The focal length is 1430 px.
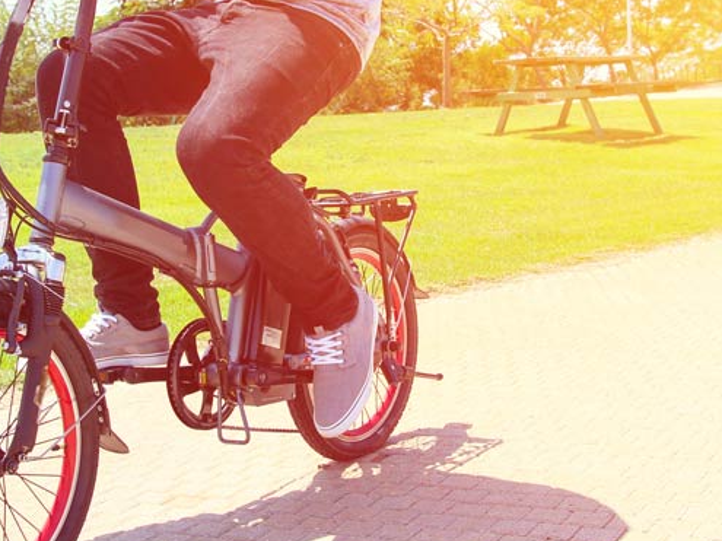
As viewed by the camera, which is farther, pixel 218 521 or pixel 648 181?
pixel 648 181

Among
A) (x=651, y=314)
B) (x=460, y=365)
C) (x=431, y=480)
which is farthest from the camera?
(x=651, y=314)

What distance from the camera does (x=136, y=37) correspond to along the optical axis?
12.2 ft

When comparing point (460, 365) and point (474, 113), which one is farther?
point (474, 113)

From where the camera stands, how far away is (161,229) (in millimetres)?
3603

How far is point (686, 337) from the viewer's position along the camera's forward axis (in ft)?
21.5

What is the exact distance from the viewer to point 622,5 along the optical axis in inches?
2019

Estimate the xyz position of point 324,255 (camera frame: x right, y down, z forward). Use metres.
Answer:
(-0.10, -0.04, 3.83)

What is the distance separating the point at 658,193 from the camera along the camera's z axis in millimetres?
13598

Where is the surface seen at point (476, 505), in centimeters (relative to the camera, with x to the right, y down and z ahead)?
(33, 66, 407)

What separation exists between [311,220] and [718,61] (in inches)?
2608

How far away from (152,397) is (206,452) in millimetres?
975

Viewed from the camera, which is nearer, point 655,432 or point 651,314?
point 655,432

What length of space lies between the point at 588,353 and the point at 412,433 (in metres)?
1.56

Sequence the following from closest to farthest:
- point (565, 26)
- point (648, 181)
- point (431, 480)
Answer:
point (431, 480) → point (648, 181) → point (565, 26)

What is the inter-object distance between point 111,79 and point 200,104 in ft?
0.89

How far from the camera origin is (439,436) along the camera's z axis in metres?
4.86

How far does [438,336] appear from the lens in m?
6.80

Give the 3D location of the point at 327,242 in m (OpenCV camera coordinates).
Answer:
(-0.09, -0.08, 4.01)

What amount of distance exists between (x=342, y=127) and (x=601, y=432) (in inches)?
655

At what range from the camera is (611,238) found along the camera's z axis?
408 inches

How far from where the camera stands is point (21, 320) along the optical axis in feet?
10.5

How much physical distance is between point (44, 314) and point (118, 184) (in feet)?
1.80
